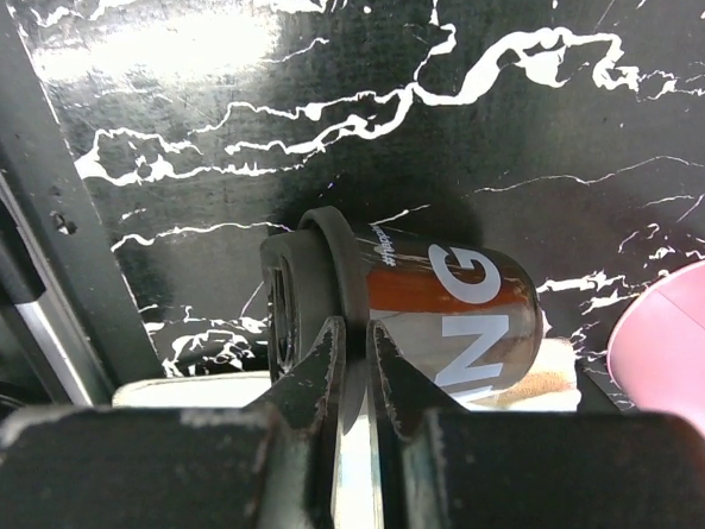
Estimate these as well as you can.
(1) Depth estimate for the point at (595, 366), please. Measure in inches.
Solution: 11.1
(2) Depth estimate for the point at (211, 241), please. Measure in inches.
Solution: 8.6
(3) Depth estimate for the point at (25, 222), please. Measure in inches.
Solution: 8.2
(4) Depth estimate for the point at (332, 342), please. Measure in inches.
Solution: 4.8
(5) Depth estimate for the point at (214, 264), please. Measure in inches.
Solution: 8.9
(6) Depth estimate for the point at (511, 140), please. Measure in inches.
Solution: 8.2
